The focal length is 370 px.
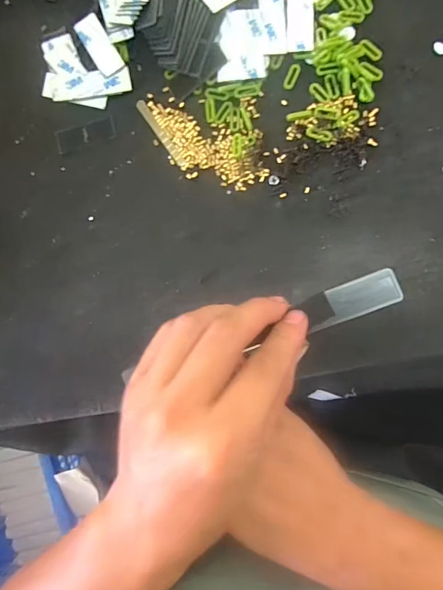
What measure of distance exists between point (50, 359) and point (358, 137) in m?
0.308

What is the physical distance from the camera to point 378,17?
27.5 centimetres

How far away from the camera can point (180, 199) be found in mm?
296

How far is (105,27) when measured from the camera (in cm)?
28.6

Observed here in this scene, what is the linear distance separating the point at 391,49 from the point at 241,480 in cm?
31.5

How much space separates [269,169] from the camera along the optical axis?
28.6 cm

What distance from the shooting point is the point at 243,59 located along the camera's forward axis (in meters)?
0.278

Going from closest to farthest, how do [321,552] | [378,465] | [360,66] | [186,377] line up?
[186,377]
[321,552]
[360,66]
[378,465]

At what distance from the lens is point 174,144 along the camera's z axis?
29.5 cm

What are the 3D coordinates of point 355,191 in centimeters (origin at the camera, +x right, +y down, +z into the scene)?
(10.3, -8.0, 28.1)

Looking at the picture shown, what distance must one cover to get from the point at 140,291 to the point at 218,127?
14.7 cm

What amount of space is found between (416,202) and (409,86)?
0.089 m

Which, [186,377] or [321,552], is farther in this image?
[321,552]

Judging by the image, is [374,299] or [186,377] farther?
[374,299]

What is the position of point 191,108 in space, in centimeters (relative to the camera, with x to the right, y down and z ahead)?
(-2.4, -15.1, 29.3)

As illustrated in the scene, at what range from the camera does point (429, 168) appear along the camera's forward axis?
10.83 inches

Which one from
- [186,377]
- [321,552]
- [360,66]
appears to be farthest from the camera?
[360,66]

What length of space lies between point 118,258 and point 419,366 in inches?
12.50

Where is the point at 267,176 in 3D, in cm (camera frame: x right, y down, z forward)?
(3.6, -9.4, 28.7)

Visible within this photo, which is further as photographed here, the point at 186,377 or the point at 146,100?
the point at 146,100

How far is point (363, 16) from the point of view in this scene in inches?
10.85

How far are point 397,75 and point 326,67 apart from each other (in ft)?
0.176

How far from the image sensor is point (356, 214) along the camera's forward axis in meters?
0.282
